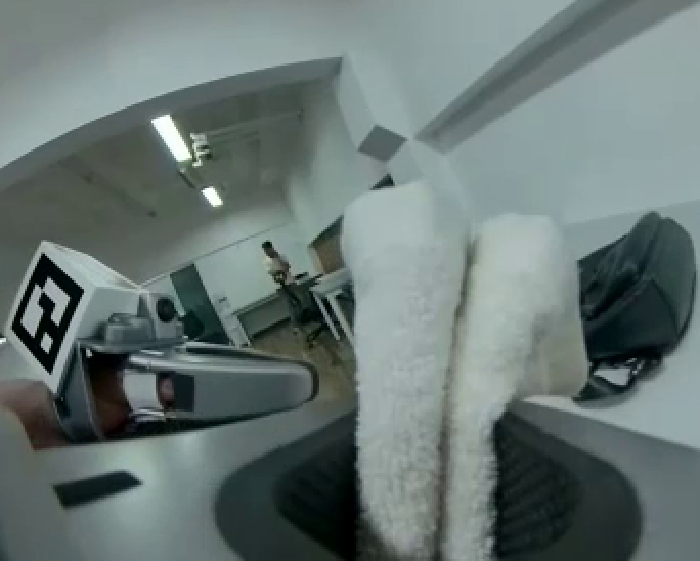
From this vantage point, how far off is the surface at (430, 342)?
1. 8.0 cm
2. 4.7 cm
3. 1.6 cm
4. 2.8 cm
1. 8.0 cm
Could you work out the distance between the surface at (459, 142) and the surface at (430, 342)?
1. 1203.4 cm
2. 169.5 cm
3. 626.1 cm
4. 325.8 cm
2. 169.5 cm
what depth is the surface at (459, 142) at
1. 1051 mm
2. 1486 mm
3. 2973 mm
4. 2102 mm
2. 1486 mm
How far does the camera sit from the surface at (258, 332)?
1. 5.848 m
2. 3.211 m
1. 5.848 m
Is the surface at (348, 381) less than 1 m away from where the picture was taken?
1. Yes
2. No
2. No
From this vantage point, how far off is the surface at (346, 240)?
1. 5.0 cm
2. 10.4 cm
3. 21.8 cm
2. 10.4 cm
